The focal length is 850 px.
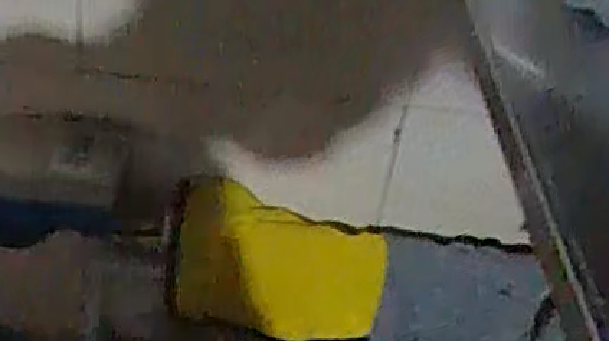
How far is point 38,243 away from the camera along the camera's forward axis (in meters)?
0.830

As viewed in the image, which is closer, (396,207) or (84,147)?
(84,147)

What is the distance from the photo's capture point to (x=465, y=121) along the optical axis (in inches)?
30.67

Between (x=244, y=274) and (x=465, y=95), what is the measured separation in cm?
27.3

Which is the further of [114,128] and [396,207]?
[396,207]

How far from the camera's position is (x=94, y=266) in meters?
0.847

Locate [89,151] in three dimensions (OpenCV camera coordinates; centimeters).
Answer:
(-19.4, -1.7, 76.3)

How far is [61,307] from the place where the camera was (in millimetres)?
865

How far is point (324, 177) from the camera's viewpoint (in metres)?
0.820

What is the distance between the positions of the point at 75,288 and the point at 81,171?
0.147 m

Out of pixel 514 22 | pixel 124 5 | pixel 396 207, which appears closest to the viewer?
pixel 514 22

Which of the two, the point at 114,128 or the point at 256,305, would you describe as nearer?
the point at 114,128

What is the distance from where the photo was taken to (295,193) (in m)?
0.823

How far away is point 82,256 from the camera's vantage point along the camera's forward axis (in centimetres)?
84.0

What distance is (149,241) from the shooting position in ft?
2.734

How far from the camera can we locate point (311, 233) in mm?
829

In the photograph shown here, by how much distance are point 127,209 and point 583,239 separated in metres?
0.417

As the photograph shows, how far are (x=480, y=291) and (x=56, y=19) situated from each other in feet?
1.543

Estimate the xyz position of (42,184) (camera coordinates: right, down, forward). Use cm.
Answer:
(-24.7, 1.4, 79.2)

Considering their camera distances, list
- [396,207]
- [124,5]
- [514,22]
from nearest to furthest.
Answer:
[514,22], [124,5], [396,207]

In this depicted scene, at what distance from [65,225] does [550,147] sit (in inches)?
18.30

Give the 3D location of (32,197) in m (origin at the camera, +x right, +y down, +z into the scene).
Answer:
(-0.258, 0.026, 0.798)

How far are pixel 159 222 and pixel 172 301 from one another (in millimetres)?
87
